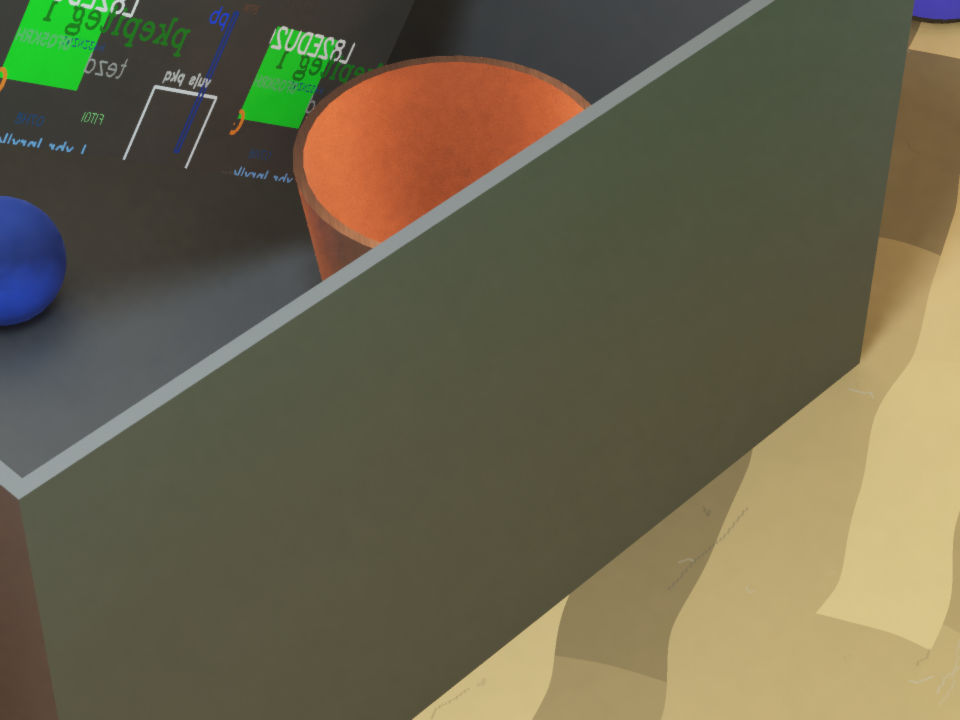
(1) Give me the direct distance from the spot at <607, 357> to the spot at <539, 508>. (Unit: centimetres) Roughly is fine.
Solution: 5
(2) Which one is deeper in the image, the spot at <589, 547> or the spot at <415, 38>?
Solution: spot at <415, 38>
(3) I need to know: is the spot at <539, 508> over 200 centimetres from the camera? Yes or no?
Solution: No
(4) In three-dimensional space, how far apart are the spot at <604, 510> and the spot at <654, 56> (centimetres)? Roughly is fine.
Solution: 15
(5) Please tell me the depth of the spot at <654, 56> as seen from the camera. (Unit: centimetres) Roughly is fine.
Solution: 77
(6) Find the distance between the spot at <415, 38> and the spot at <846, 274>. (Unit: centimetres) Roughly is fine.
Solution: 19
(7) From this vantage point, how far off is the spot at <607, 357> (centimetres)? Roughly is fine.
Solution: 66
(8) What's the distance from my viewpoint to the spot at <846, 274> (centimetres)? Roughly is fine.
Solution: 74
